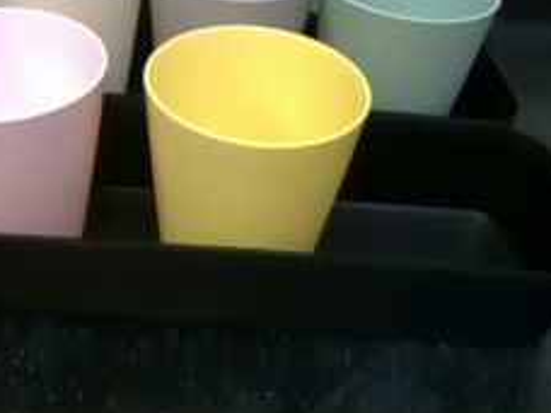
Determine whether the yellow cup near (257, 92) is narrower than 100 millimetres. yes
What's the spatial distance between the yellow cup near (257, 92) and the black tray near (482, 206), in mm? approx 121 millimetres
